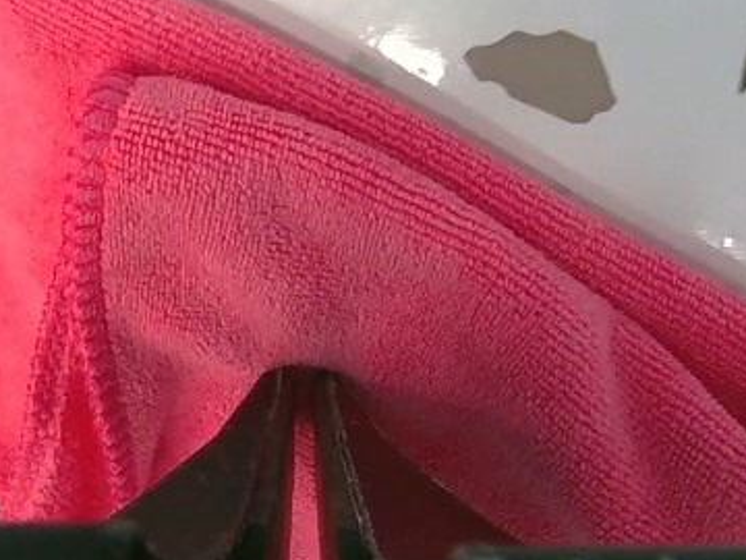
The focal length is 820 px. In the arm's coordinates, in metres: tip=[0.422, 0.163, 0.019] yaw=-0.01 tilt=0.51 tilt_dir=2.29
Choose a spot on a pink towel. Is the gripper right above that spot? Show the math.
Pink towel: pixel (17, 191)
Spot straight below the gripper: (301, 390)
Error right in the picture ≈ -0.058 m
Error up in the picture ≈ 0.030 m
Picture right, in the arm's axes = (cos(yaw), sin(yaw)) = (cos(-0.01), sin(-0.01)) = (1.000, -0.010)
Picture up, in the arm's axes = (-sin(yaw), cos(yaw)) = (0.010, 1.000)
Move = error right * picture right + error up * picture up = -0.058 * (1.000, -0.010) + 0.030 * (0.010, 1.000) = (-0.058, 0.031) m
Target = tip + move = (0.422, 0.163) + (-0.058, 0.031) = (0.364, 0.194) m
Distance to move = sqrt((-0.058)^2 + 0.031^2) = 0.066 m
Lined up (within 0.02 m)? 0.066 >= 0.02, so no
